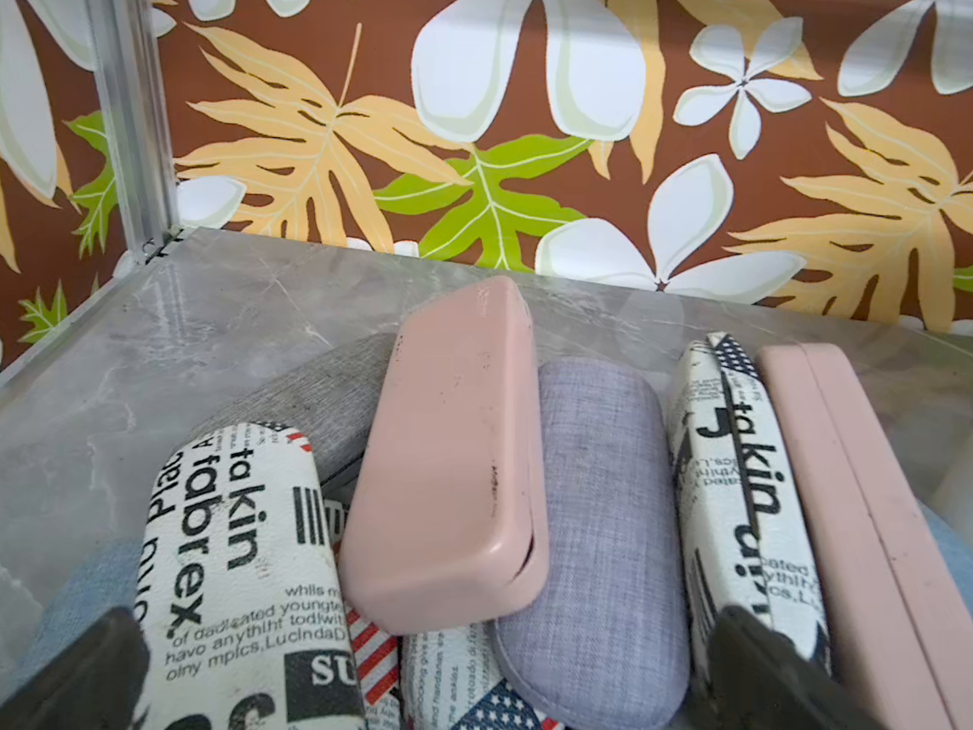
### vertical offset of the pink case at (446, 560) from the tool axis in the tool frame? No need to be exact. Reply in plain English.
The gripper should go 5 cm down.

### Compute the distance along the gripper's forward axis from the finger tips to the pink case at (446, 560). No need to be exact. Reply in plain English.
6 cm.

